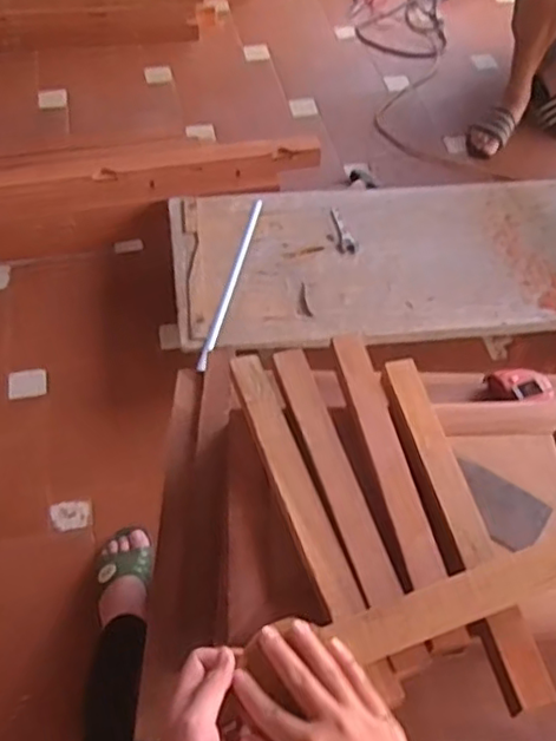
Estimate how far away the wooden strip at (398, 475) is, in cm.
67.6
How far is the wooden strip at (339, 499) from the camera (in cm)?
66.1
